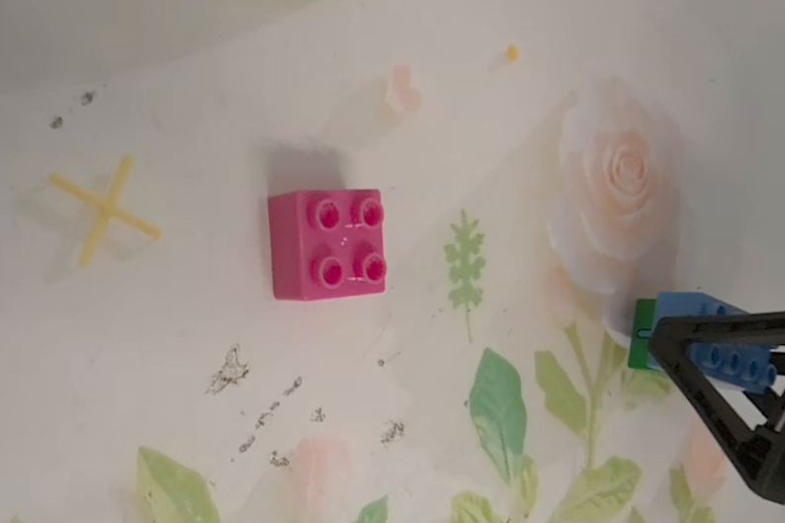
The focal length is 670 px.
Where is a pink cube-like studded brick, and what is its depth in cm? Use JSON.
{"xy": [326, 245], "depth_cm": 20.5}
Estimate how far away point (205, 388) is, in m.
0.206
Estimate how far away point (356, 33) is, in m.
0.231
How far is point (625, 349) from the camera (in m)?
0.313
